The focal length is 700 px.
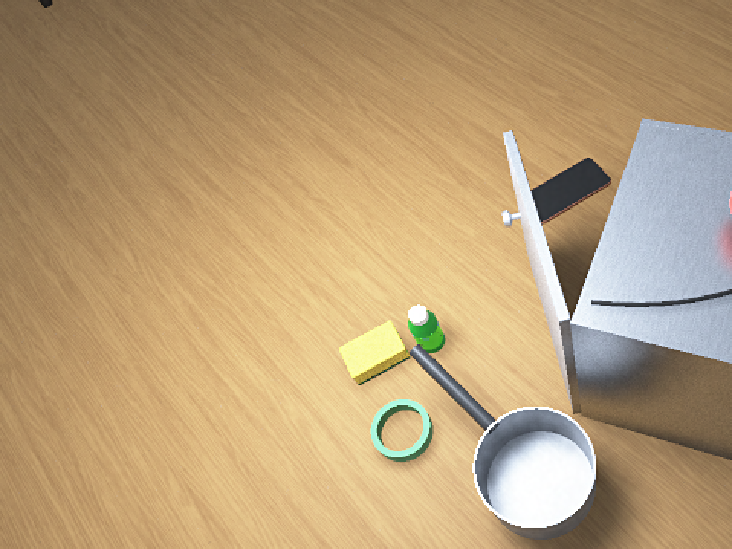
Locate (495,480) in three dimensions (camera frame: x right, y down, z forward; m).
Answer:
(0.197, 0.311, 1.018)

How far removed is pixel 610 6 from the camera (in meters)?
1.478

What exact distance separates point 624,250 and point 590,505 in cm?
38.3

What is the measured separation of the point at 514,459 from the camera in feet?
3.367

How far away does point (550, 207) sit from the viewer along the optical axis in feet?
4.077

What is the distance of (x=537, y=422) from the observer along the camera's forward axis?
1.008 meters

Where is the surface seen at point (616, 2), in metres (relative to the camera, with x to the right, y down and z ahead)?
(0.547, -0.591, 1.480)

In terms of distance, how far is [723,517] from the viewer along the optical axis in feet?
2.918

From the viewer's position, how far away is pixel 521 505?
98.7 centimetres

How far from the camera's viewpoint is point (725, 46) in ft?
4.349

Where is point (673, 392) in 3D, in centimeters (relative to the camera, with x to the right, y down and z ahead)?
(38.5, 14.7, 81.8)

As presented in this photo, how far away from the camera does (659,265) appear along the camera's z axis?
785 millimetres

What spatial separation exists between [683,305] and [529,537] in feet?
1.373

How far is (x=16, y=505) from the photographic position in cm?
127.1
